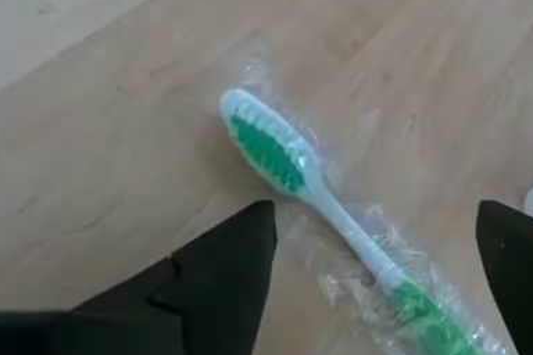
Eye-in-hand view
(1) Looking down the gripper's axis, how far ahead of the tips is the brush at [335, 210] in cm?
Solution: 0.8 centimeters.
